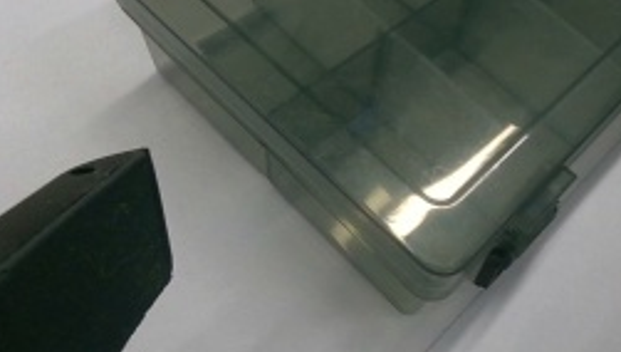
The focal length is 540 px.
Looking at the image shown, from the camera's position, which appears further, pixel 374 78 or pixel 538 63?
pixel 538 63

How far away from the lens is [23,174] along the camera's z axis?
183 millimetres

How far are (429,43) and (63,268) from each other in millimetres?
156

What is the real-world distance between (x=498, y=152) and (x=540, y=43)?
60 millimetres

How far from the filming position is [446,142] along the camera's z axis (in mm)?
143

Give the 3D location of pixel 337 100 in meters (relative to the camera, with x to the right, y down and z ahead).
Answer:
(0.008, -0.020, 0.149)

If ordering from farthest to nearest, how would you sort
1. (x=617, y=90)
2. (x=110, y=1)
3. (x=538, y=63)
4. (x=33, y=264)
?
(x=110, y=1) > (x=538, y=63) > (x=617, y=90) > (x=33, y=264)

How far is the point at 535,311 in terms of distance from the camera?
163 millimetres

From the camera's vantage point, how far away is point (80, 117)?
194mm

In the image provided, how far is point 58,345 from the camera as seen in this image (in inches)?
2.75

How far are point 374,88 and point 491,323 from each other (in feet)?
0.267

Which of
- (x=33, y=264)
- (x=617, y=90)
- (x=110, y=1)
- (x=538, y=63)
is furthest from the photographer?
(x=110, y=1)

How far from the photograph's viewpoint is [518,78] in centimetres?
19.5

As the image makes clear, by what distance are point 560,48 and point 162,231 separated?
14.3 cm

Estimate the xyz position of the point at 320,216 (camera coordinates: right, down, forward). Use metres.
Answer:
(0.004, 0.013, 0.166)

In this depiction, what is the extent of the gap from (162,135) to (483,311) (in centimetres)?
12.2

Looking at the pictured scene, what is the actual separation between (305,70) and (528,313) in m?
0.102

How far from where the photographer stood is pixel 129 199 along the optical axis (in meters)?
0.085

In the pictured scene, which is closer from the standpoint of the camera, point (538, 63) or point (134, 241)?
point (134, 241)

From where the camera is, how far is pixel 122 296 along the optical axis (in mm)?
82

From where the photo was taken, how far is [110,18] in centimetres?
21.6

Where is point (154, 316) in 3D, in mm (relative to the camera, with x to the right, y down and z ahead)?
(-44, 41, 162)
